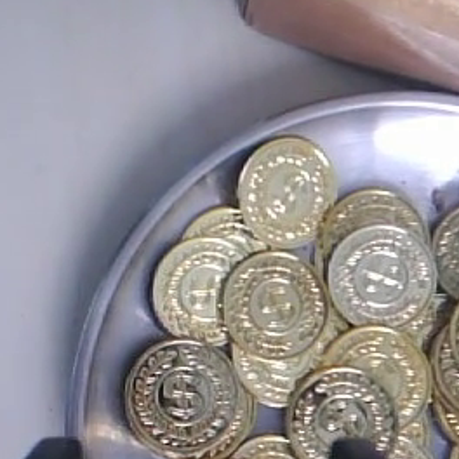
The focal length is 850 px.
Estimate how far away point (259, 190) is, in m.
0.267
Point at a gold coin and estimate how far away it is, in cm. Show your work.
Pixel: (289, 183)
Endpoints: (259, 239), (311, 141)
Size in pixels = √((311 − 259)² + (239 − 141)²) = 111 px
True size ≈ 3.5 cm
Depth = focal length × true size ÷ size in pixels = 850 × 3.5 ÷ 111 = 26.8 cm
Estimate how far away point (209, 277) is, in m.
0.266
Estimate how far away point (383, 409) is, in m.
0.265
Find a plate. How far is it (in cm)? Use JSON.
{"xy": [439, 148], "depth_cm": 27.6}
